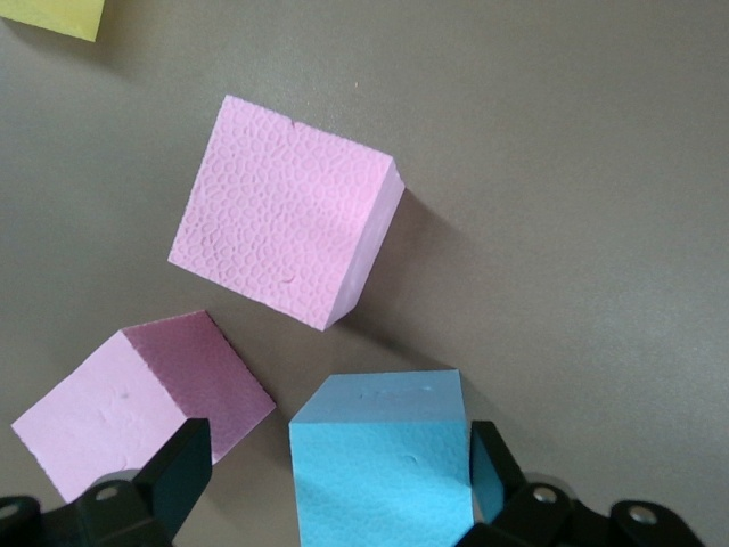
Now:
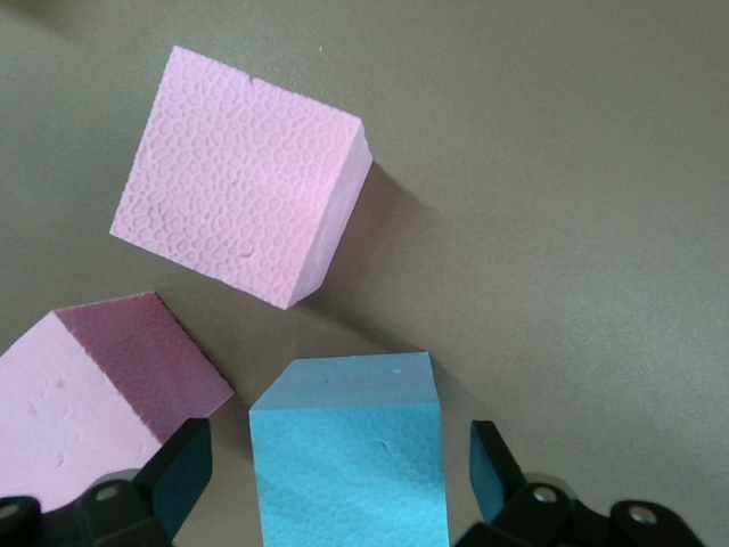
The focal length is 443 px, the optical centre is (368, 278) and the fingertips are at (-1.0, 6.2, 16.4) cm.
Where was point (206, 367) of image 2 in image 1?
[251, 382]
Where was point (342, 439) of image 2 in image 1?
[374, 452]
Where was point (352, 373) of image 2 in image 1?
[385, 389]
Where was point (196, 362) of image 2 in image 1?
[242, 377]
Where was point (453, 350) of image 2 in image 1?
[483, 368]
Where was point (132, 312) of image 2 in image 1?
[186, 330]
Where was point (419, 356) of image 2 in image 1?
[450, 374]
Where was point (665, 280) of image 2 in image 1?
[697, 303]
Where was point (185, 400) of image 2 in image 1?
[232, 413]
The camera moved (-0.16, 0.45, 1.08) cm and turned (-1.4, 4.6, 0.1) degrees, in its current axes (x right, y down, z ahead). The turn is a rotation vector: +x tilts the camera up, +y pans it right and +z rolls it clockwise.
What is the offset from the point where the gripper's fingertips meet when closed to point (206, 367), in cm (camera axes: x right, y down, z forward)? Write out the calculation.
In image 1: (251, 382)
Lens distortion: small
With the camera's turn undone = (251, 382) rotated by (1.4, -4.6, -0.1) degrees = (213, 373)
Disparity in x = 213 - 206 = 7 px, too small to triangulate
Depth ≈ 19.4 cm
Right of the camera = (x - centre x) × depth / focal length = (206 - 368) × 19.4 / 443 = -7.1 cm
Down from the camera = (y - centre y) × depth / focal length = (367 - 278) × 19.4 / 443 = 3.9 cm
From the fingertips = (right, down, depth) - fingertips = (-7.1, 3.9, 19.4) - (-1.0, 6.2, 16.4) = (-6.1, -2.3, 3.0) cm
Would closing now pinch that exact spot? no
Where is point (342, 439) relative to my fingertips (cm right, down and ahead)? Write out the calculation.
In image 1: (374, 452)
Lens distortion: small
With the camera's turn undone = (374, 452) rotated by (1.4, -4.6, -0.1) degrees = (339, 440)
Disparity in x = 339 - 342 = -3 px, too small to triangulate
Depth ≈ 13.1 cm
Right of the camera = (x - centre x) × depth / focal length = (342 - 368) × 13.1 / 443 = -0.8 cm
Down from the camera = (y - centre y) × depth / focal length = (439 - 278) × 13.1 / 443 = 4.8 cm
From the fingertips = (right, down, depth) - fingertips = (-0.8, 4.8, 13.1) - (-1.0, 6.2, 16.4) = (0.2, -1.4, -3.3) cm
Would closing now pinch that exact spot? maybe
